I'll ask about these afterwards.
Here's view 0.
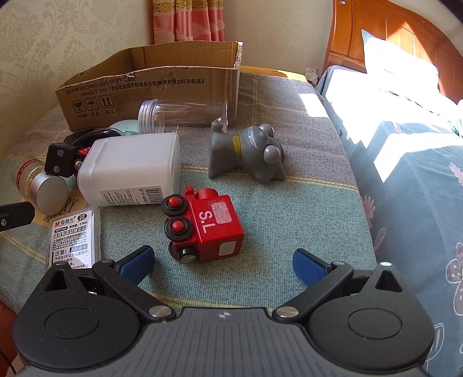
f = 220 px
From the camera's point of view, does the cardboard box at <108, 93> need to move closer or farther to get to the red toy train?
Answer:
Closer.
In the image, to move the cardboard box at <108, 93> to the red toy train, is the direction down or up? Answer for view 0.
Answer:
Down.
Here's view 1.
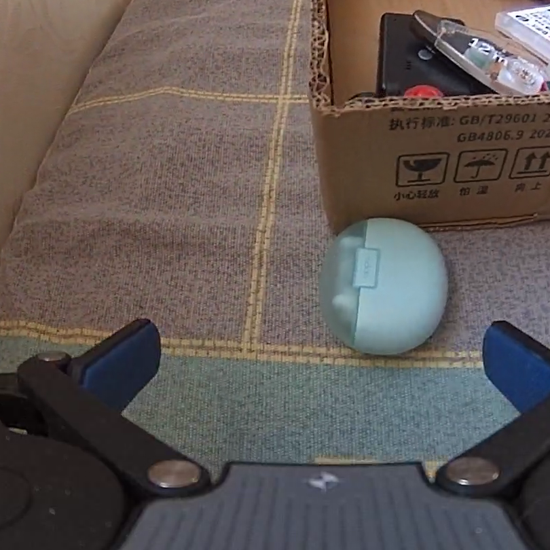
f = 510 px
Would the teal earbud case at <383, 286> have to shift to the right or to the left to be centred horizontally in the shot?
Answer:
Left.
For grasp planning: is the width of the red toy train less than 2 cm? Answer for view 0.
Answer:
No.
